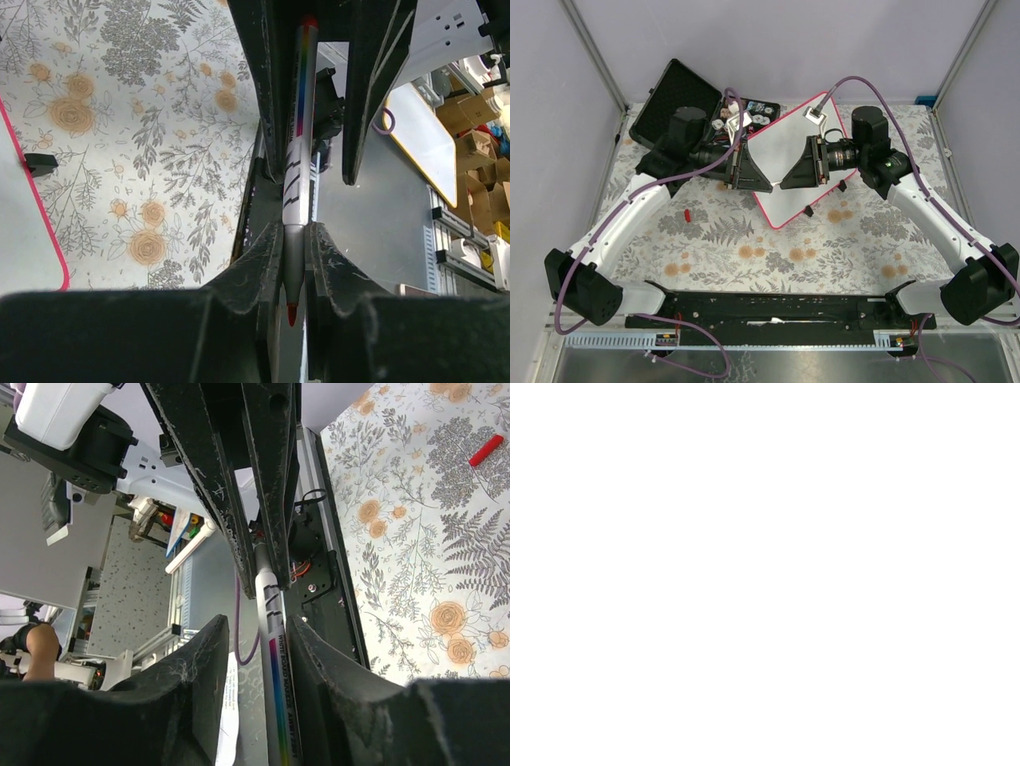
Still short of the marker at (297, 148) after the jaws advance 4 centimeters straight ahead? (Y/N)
N
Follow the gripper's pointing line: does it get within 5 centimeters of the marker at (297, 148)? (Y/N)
Y
